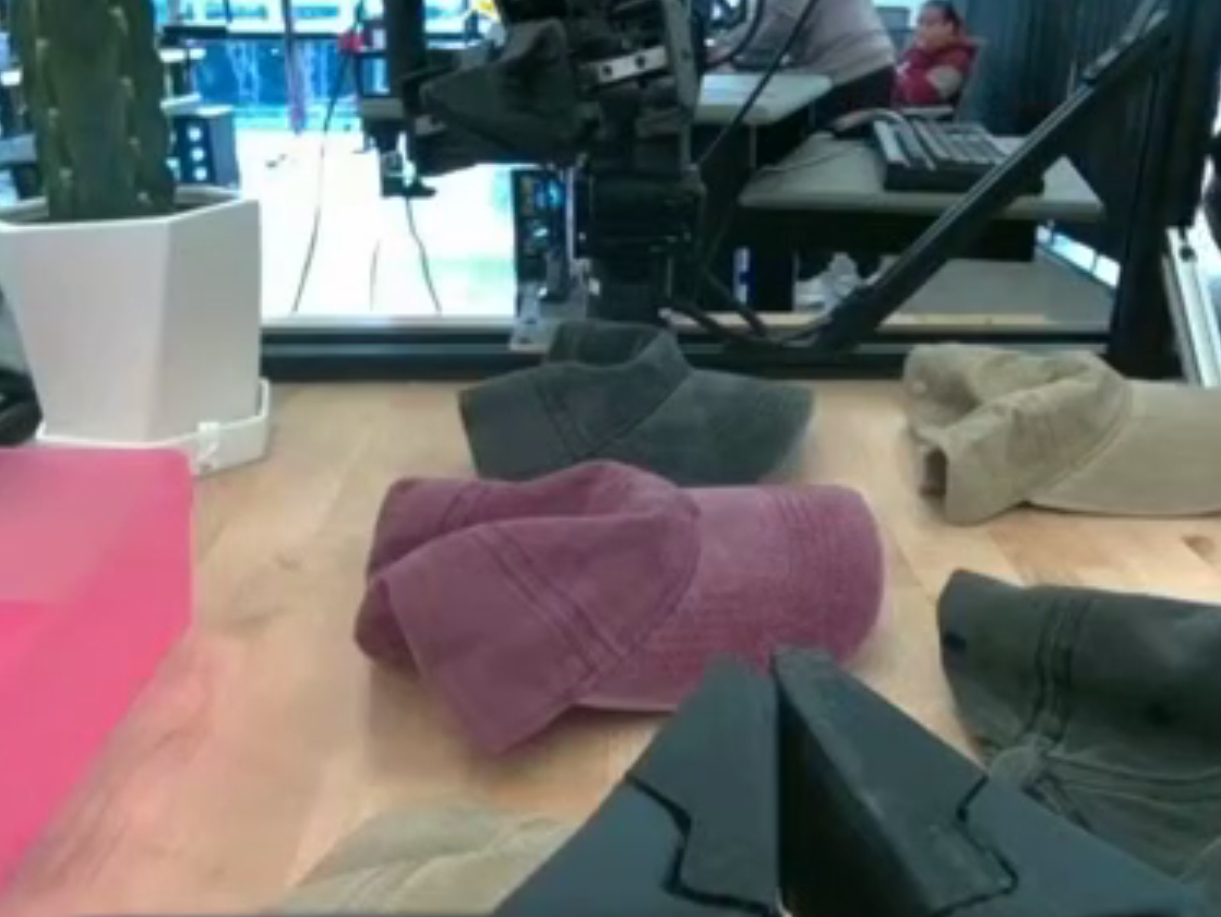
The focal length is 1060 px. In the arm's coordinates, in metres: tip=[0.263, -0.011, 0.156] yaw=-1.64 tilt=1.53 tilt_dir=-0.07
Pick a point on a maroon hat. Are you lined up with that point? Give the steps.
Maroon hat: pixel (567, 584)
Spot straight below the gripper: below the picture
Gap right in the picture: about -0.042 m
Gap up in the picture: about 0.237 m
Picture right, in the arm's axes = (cos(yaw), sin(yaw)) = (cos(-1.64), sin(-1.64)) = (-0.069, -0.998)
Picture up, in the arm's axes = (-sin(yaw), cos(yaw)) = (0.998, -0.069)
Move = gap right * picture right + gap up * picture up = -0.042 * (-0.069, -0.998) + 0.237 * (0.998, -0.069) = (0.239, 0.026) m
New position = tip + move = (0.263, -0.011) + (0.239, 0.026) = (0.502, 0.015) m
Length of the move = sqrt(0.239^2 + 0.026^2) = 0.240 m
Lined up (within 0.02 m)? 0.240 >= 0.02, so no
